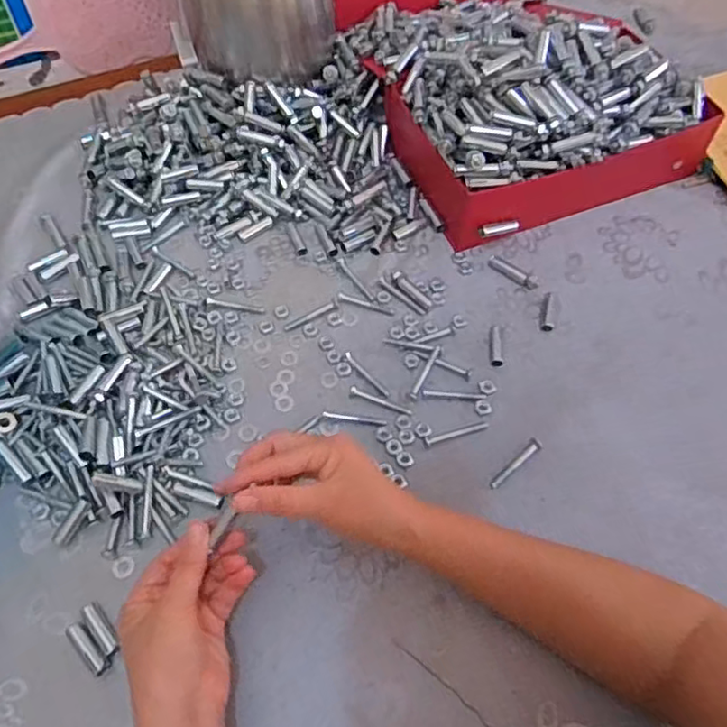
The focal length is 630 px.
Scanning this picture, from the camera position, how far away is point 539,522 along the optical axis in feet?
1.609

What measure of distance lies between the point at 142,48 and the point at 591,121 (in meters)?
0.581

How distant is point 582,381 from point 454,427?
0.127 metres

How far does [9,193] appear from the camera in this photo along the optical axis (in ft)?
2.213

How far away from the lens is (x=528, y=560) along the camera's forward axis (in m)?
0.407

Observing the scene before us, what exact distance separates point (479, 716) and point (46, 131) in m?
0.737

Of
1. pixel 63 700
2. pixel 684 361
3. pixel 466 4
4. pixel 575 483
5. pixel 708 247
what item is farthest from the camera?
pixel 466 4

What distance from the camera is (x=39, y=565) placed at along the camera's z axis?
465 millimetres

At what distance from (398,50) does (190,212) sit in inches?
11.27

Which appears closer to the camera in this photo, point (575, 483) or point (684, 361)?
point (575, 483)

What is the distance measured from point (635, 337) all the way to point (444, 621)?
31.4 centimetres

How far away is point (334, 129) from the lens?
0.699m

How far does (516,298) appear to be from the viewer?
1.988ft

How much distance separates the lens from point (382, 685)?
428mm

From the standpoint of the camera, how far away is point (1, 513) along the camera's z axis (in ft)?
1.594

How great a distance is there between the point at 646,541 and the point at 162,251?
1.671ft

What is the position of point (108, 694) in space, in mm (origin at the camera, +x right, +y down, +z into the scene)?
(-171, 222, 419)

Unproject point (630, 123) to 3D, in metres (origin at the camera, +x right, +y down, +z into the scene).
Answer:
(0.256, -0.231, 0.600)

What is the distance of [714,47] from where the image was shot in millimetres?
799

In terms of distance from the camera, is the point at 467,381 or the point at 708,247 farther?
the point at 708,247

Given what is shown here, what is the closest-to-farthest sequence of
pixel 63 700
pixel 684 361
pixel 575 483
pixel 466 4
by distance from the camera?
1. pixel 63 700
2. pixel 575 483
3. pixel 684 361
4. pixel 466 4

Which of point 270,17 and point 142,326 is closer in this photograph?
point 142,326

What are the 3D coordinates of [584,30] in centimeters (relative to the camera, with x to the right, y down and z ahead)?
(21.3, -32.1, 60.3)
